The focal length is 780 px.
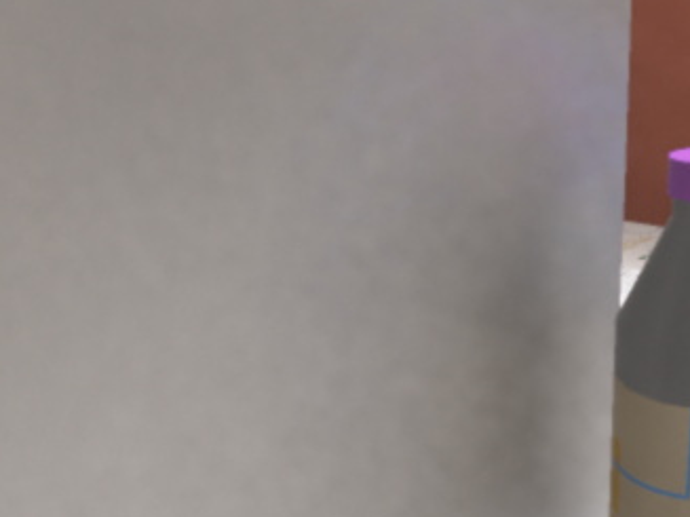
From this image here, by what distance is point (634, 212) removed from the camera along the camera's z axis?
918mm

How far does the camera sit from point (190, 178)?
22.7 cm

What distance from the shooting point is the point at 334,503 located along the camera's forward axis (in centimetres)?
27.4

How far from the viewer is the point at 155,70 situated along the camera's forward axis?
218 millimetres

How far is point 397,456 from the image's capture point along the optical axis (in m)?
0.283

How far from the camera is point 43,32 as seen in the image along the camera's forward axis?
0.205 m

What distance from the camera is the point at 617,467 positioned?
285 millimetres

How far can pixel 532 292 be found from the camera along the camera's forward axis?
0.978ft

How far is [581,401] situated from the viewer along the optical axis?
32.6 centimetres
